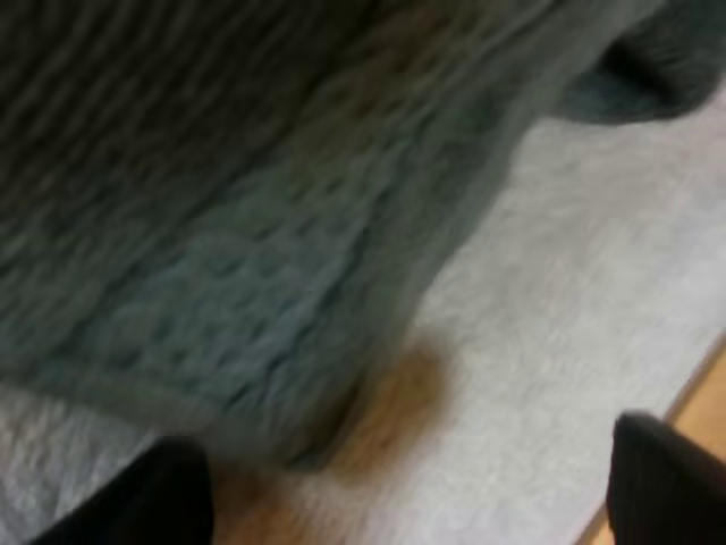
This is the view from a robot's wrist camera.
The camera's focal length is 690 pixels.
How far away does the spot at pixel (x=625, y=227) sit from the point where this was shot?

179 mm.

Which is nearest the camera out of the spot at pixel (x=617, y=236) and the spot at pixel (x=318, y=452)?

The spot at pixel (x=318, y=452).

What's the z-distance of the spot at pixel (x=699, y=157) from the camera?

194 mm.

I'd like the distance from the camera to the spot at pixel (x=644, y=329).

190 mm.

